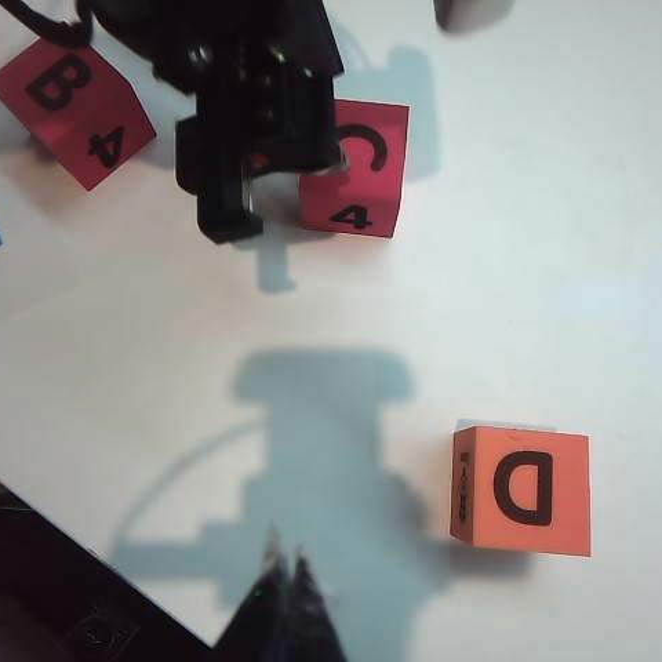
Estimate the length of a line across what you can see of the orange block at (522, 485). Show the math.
Physical span ≈ 5.0 cm
Edge pixels: (517, 549), (527, 431)
Span in the image = √((527 − 517)² + (549 − 431)²) = 118 px
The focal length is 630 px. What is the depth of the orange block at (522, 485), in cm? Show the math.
Depth = focal length × physical span ÷ span in the image = 630 × 5.0 ÷ 118 = 26.7 cm
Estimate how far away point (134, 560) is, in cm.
30.8
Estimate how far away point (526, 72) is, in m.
0.374
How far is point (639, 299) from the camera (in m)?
0.344
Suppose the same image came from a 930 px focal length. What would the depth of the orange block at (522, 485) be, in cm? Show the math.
Depth = focal length × physical span ÷ span in the image = 930 × 5.0 ÷ 118 = 39.4 cm
